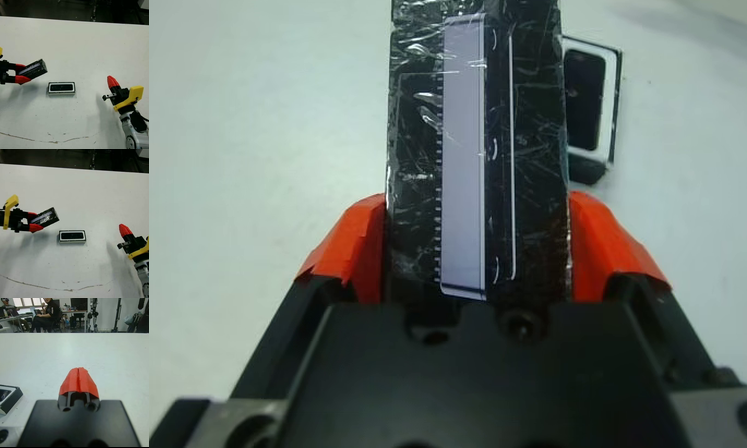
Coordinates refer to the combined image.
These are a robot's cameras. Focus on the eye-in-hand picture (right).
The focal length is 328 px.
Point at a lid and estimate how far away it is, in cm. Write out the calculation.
Location: (477, 121)
Endpoints: (388, 143), (566, 146)
Span in the image = √((566 − 388)² + (146 − 143)²) = 178 px
Physical span ≈ 6.2 cm
Depth = focal length × physical span / span in the image = 328 × 6.2 / 178 = 11.4 cm
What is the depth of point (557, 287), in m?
0.106
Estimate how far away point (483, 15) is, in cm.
12.2
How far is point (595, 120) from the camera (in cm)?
19.7
